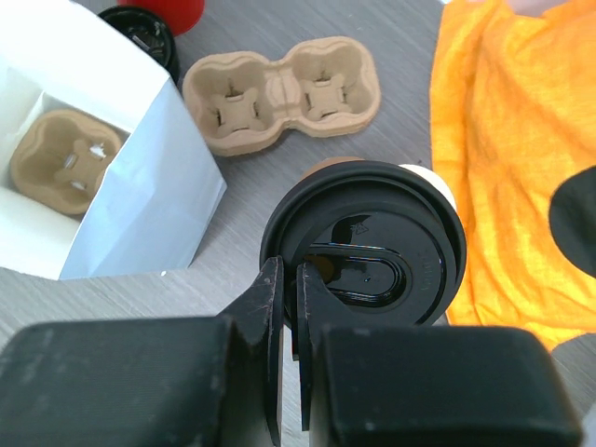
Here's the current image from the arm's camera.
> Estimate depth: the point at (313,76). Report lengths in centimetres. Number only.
43.7
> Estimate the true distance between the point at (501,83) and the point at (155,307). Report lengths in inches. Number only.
18.0
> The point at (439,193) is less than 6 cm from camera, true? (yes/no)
no
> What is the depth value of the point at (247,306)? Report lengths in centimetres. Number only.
9.2
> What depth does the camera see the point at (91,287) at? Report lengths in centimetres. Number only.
42.2
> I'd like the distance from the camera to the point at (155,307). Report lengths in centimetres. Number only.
42.6
